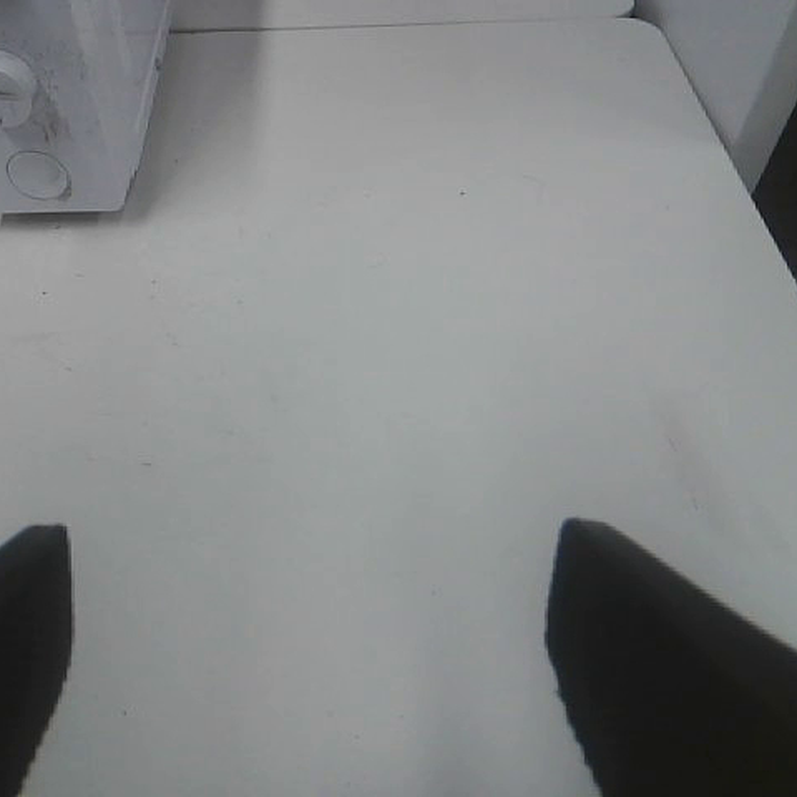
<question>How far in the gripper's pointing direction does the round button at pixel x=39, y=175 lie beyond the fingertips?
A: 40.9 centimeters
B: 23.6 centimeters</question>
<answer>A</answer>
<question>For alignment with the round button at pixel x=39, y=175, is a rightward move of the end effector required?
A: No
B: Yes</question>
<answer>A</answer>
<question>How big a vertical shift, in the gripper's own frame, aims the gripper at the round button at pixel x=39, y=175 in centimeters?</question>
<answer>Up: 0.1 centimeters</answer>
